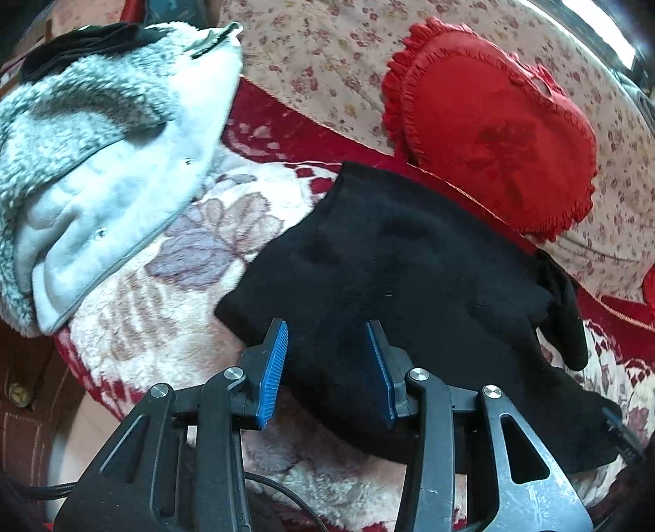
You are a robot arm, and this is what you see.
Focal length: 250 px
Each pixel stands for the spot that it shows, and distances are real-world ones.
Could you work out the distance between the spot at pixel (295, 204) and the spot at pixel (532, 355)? Just about 10.6 inches.
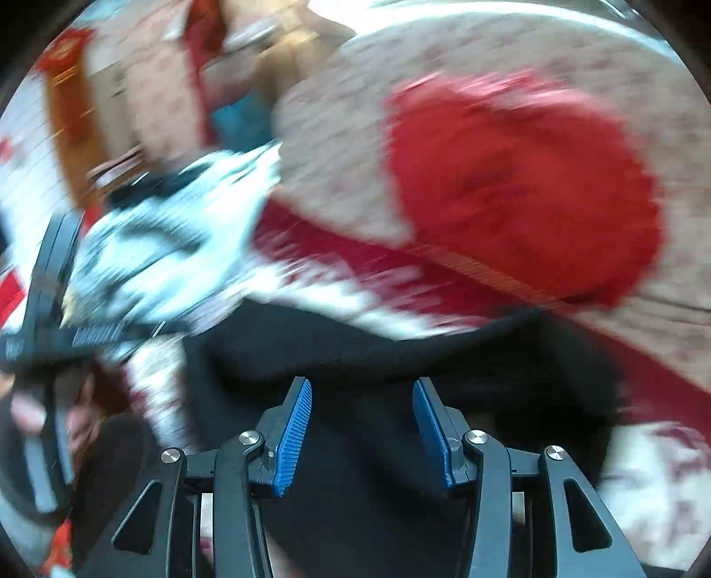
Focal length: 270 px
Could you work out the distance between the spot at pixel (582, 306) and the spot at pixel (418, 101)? Just about 14.1 inches.
